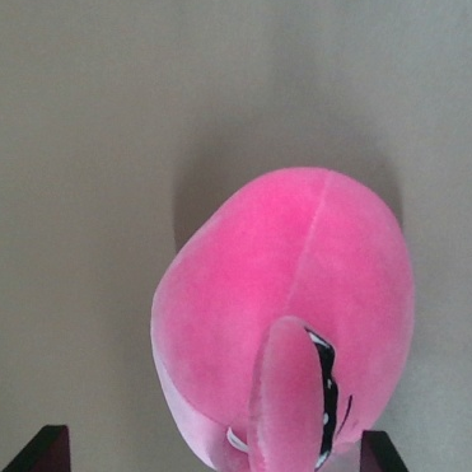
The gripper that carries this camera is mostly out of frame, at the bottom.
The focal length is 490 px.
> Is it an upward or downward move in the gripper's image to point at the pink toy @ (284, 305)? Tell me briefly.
In the picture, up.
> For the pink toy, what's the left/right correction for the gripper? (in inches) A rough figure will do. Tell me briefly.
Something like 1in to the right.
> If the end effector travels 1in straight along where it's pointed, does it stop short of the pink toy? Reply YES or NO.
YES
